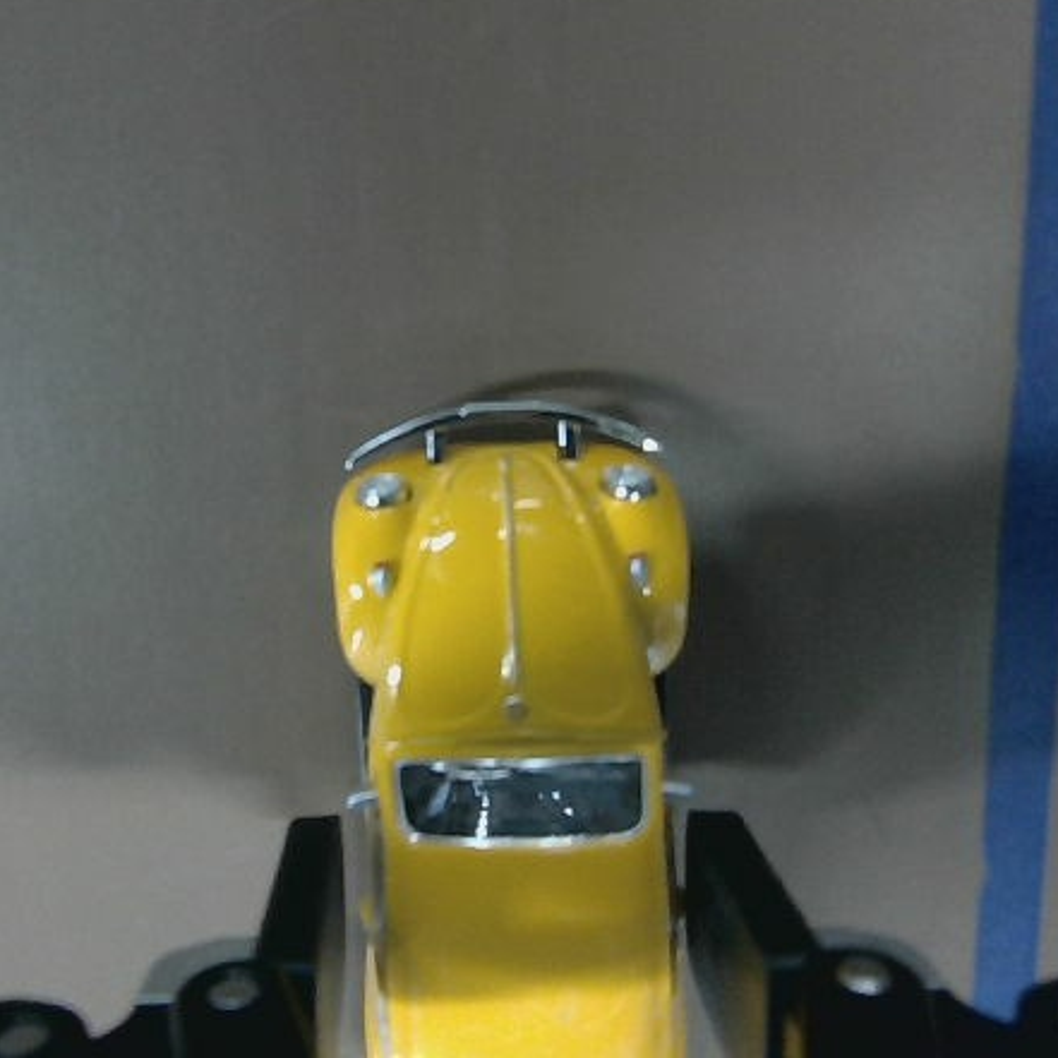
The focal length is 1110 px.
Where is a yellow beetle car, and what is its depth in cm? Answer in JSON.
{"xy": [509, 548], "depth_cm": 14.0}
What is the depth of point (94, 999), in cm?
18.6
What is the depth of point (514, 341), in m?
0.162
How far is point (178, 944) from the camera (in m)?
0.184
